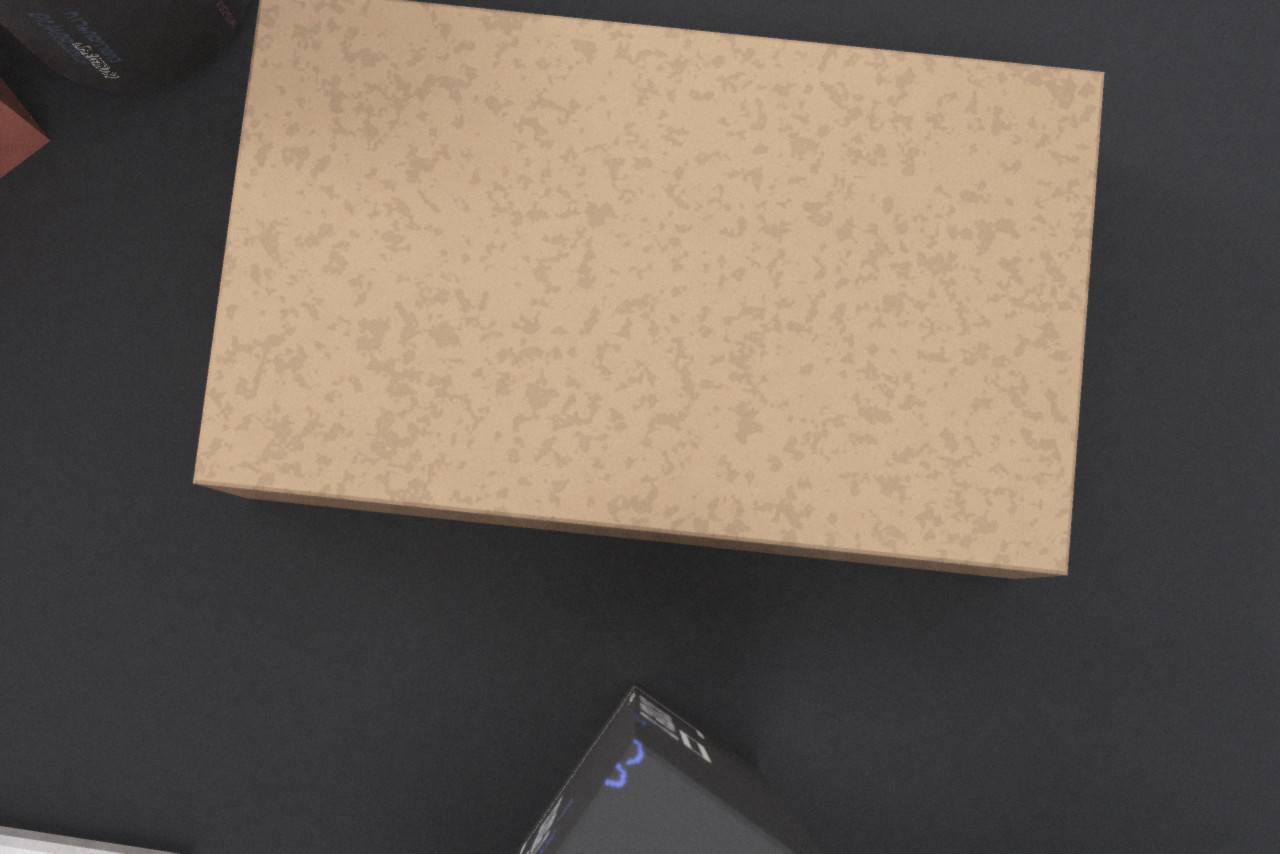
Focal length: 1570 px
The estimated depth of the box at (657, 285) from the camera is 34 centimeters.
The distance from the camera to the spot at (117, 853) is 36 centimeters.
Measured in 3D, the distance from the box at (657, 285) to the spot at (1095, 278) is 12 centimeters.
